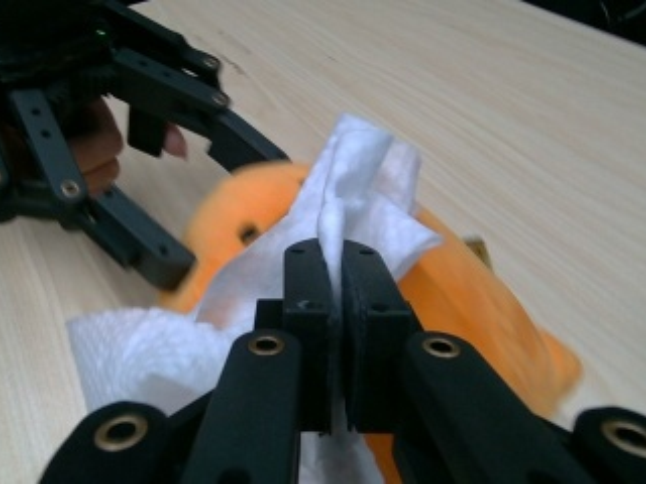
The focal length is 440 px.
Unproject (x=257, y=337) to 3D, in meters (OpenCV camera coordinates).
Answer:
(-0.011, 0.015, 0.069)

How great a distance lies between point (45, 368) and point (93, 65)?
0.14m

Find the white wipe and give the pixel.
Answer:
[350, 190]

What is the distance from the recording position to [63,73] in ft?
0.52

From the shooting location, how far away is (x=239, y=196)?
14.5 cm

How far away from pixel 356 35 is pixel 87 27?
1.045 feet

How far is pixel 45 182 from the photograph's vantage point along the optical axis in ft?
0.45

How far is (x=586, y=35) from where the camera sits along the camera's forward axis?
1.491 feet

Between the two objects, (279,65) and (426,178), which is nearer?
(426,178)

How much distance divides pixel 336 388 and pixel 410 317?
0.02 m

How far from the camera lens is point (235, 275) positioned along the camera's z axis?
4.16 inches

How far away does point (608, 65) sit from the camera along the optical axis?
16.35 inches

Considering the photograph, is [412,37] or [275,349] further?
[412,37]

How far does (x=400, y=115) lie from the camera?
348 mm

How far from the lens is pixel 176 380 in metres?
0.09

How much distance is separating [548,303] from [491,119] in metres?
0.17

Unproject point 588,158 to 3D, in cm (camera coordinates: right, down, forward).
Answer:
(18.6, -5.9, 32.5)

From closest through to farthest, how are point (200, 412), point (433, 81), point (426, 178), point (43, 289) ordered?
point (200, 412), point (43, 289), point (426, 178), point (433, 81)
